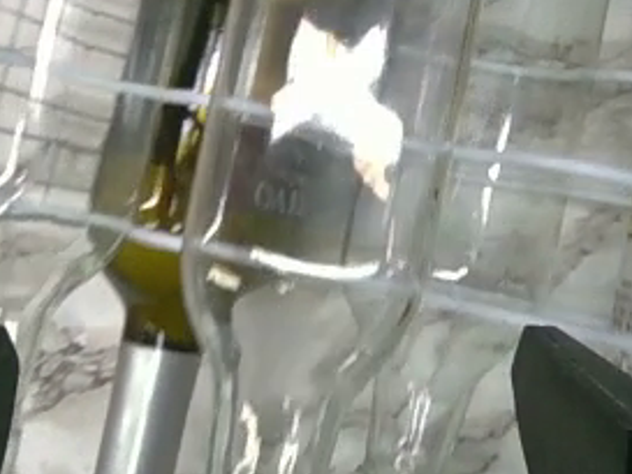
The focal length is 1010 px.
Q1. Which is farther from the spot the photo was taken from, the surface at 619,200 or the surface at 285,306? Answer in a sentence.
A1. Between the surface at 619,200 and the surface at 285,306, the greater distance from the camera belongs to the surface at 619,200.

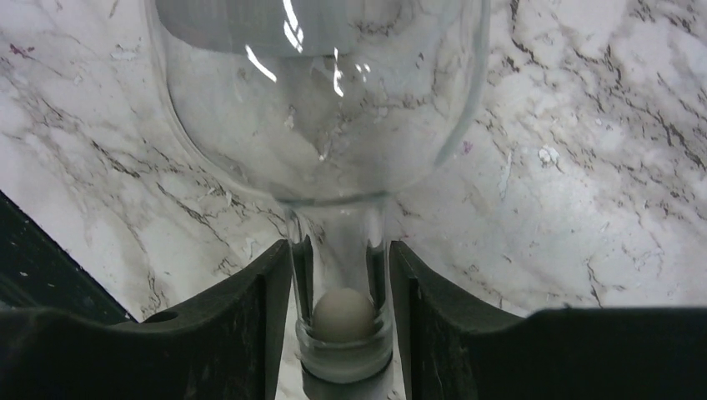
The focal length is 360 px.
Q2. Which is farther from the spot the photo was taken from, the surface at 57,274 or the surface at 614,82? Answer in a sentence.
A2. Between the surface at 57,274 and the surface at 614,82, the greater distance from the camera belongs to the surface at 57,274.

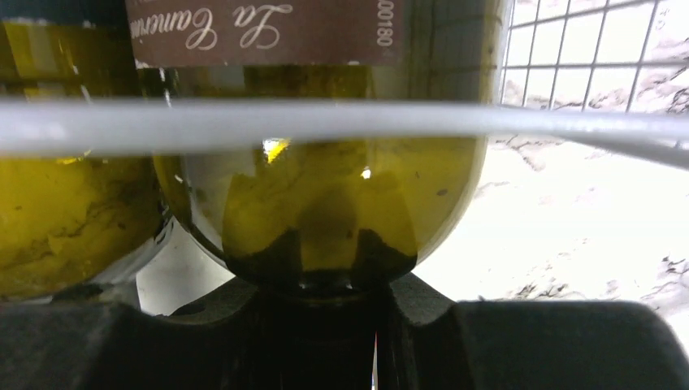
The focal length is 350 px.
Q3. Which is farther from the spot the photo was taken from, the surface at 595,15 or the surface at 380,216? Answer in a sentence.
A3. Between the surface at 595,15 and the surface at 380,216, the greater distance from the camera belongs to the surface at 595,15.

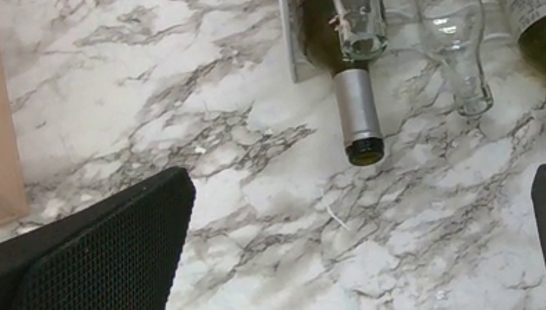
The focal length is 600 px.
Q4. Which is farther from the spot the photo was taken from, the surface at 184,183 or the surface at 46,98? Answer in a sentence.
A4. Between the surface at 184,183 and the surface at 46,98, the greater distance from the camera belongs to the surface at 46,98.

